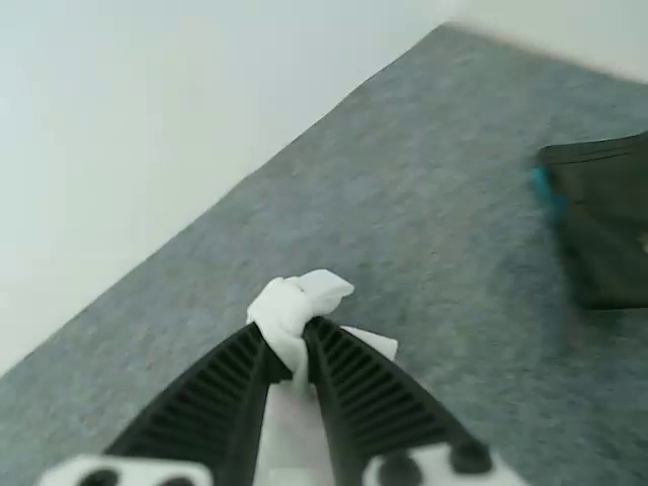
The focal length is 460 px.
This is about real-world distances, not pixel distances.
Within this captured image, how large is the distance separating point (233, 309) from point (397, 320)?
0.529 ft

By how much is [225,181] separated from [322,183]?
4.40 inches

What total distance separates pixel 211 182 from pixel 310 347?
0.416 metres

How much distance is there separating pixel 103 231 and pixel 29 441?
19.9 centimetres

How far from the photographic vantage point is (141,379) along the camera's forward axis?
42.6 centimetres

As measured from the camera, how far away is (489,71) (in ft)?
1.978

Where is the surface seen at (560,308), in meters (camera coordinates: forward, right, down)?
(0.403, 0.209, 0.057)

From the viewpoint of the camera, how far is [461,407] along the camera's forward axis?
0.367 meters

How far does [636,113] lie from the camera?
52.1 cm

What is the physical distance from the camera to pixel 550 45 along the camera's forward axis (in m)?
0.586

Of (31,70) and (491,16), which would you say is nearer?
(31,70)

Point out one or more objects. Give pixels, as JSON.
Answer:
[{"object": "white shirt", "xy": [301, 302]}]

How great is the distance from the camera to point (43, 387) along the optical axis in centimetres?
43.7

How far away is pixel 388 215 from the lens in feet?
1.616

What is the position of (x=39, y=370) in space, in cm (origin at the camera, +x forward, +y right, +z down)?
(44.9, -27.7, 12.4)

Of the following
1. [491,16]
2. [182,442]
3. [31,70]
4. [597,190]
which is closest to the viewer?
[182,442]

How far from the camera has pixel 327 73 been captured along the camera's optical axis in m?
0.539

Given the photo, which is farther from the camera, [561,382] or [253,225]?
[253,225]
